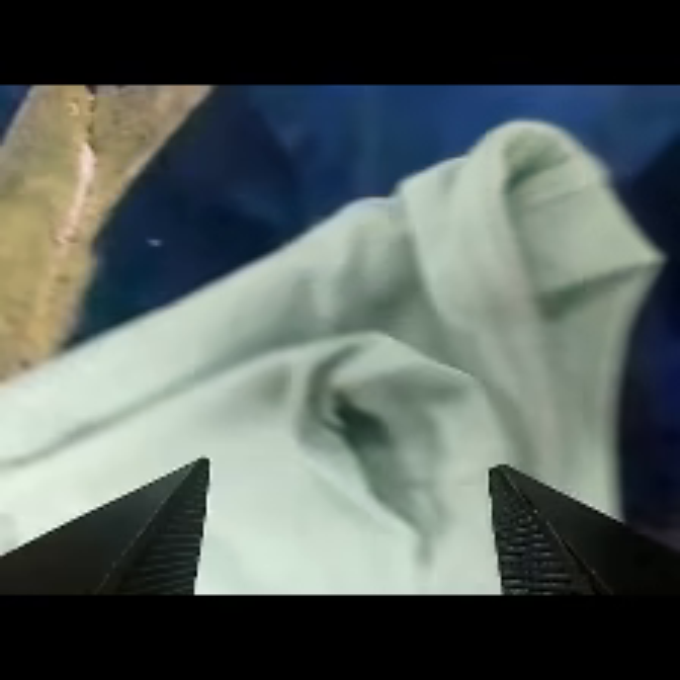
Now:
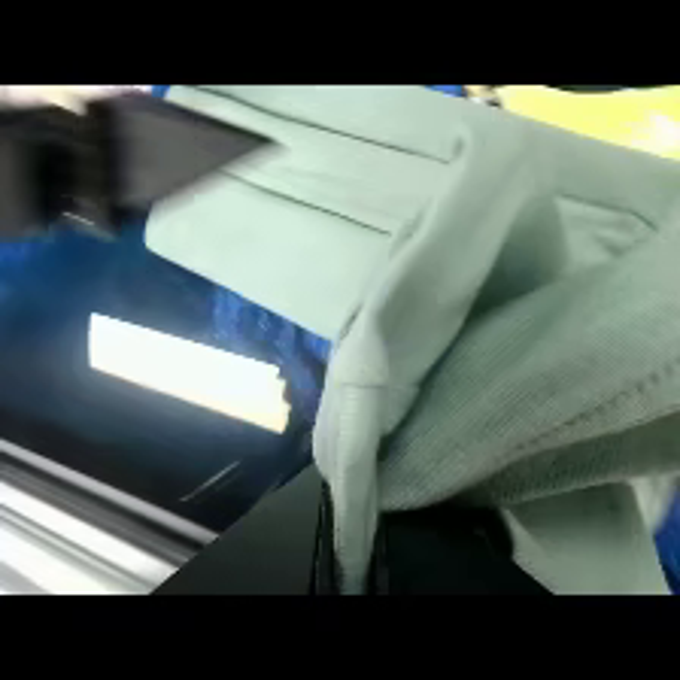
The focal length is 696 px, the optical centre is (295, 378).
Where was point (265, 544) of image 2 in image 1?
on the gripper
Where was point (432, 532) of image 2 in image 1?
on the gripper
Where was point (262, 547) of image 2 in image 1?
on the gripper
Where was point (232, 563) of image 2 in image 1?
on the gripper
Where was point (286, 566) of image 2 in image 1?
on the gripper
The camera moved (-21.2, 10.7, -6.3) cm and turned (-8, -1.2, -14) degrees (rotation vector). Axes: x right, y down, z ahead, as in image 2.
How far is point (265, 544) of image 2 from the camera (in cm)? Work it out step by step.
Same point in image 1: it moves with the camera, so can't triangulate
Depth ≈ 11.7 cm
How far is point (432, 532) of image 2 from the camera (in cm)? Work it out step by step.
Same point in image 1: it moves with the camera, so can't triangulate
Depth ≈ 12.2 cm
